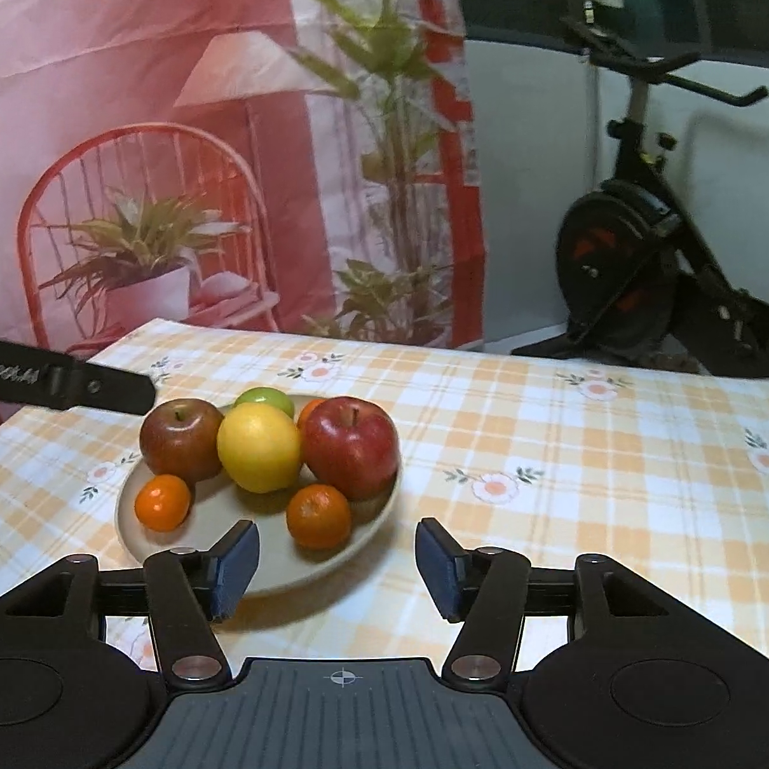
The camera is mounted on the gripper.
To centre the beige plate at pixel (x=219, y=505) in the next shot, should the wrist yaw left or right?
=> Left.
The beige plate at pixel (x=219, y=505) lands on which side, right or left, if the image is flipped top-to-bottom?
=> Left.
